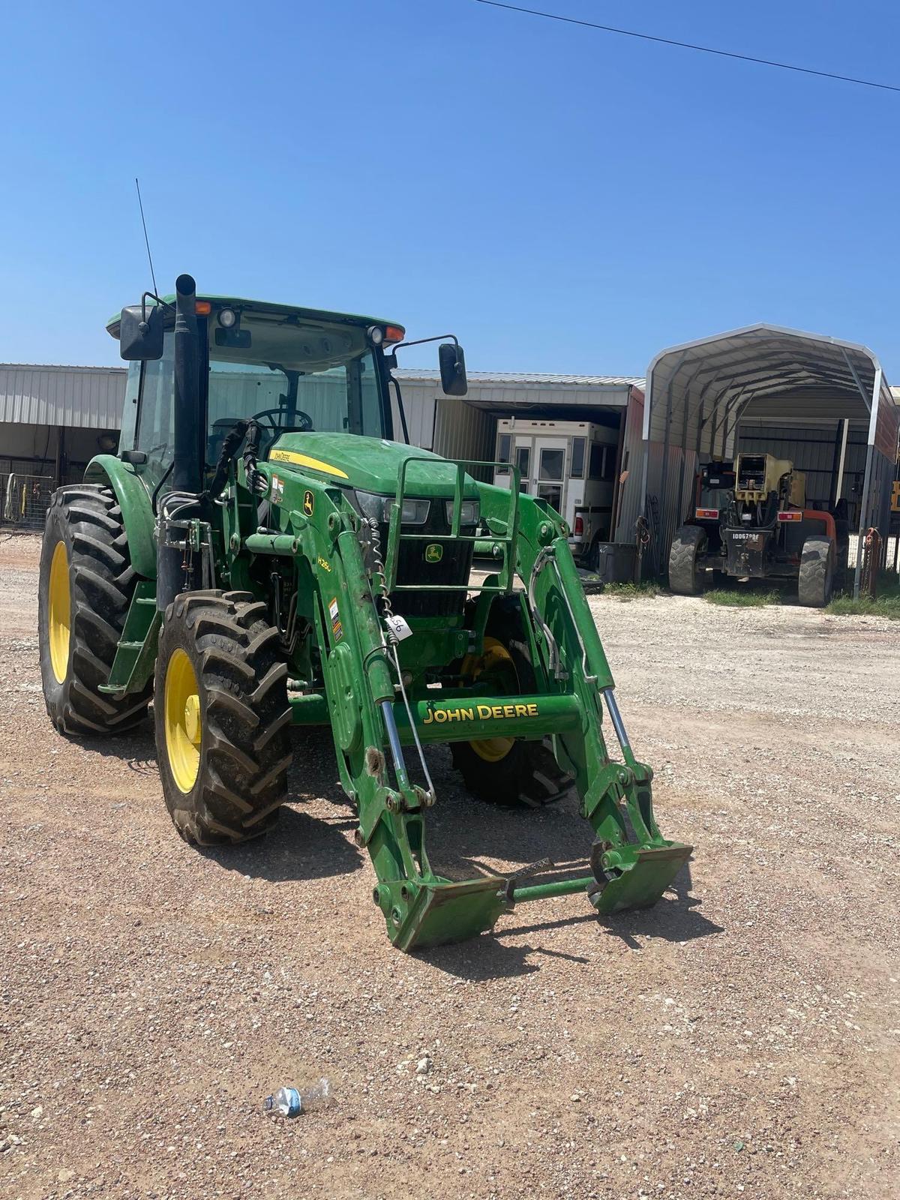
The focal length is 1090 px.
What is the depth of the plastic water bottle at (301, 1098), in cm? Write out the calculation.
Edge pixels: (264, 1107), (331, 1093)
Real size: about 20.4 cm
Apparent size = sqrt((331 - 264)^2 + (1107 - 1093)^2) = 68 px
Distance = focal length * real size / apparent size = 1090 * 20.4 / 68 = 327.0 cm
